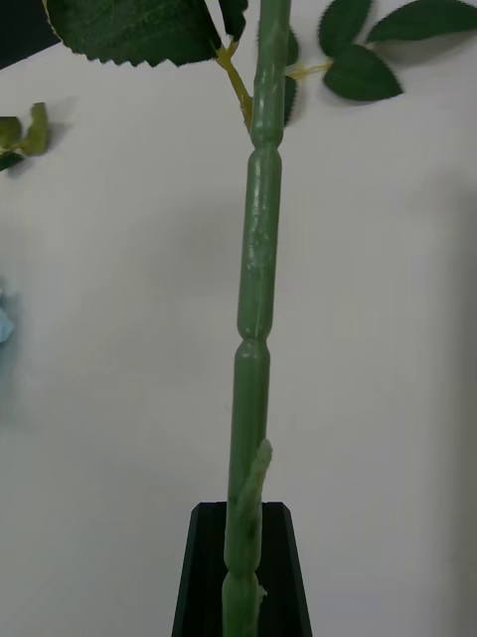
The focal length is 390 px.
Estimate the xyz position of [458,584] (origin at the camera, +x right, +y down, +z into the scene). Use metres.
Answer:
(0.129, 0.151, 0.221)

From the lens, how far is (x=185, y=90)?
13.43 inches

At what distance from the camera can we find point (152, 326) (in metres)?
0.34

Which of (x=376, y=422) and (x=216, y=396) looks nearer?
(x=376, y=422)

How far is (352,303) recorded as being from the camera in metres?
0.26

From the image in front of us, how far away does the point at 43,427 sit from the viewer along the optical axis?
1.269 ft

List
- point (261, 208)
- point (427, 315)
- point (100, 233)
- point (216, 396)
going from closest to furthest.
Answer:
point (261, 208)
point (427, 315)
point (216, 396)
point (100, 233)

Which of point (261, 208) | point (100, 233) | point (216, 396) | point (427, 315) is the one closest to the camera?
point (261, 208)

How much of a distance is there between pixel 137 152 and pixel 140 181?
2.9 cm

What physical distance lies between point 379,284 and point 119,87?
315mm

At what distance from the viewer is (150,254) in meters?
0.34

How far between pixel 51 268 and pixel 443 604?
16.48 inches

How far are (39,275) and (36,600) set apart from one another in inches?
12.59

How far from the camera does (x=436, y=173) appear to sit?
0.24 m

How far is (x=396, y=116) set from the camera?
0.847 ft

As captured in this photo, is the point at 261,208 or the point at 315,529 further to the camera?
the point at 315,529

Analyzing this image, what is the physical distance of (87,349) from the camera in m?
0.37

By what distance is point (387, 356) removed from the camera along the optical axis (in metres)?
0.25

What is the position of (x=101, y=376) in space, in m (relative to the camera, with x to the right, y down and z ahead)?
(-0.120, 0.052, 0.357)

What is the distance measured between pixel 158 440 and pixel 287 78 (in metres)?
0.30

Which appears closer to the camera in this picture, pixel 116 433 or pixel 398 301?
pixel 398 301

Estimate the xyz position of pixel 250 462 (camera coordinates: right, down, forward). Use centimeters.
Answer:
(0.3, 2.7, 7.4)

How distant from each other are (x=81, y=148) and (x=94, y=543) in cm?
37.9
